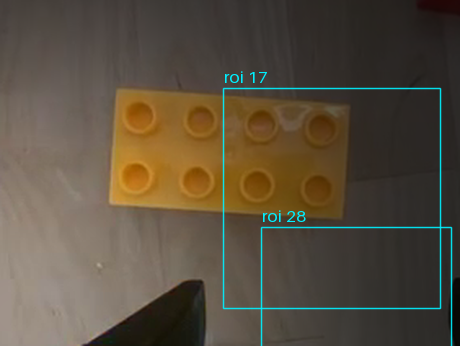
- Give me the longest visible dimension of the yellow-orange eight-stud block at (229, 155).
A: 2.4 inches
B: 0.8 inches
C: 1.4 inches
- A
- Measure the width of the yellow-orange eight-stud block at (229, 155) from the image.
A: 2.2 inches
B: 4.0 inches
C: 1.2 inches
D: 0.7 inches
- C
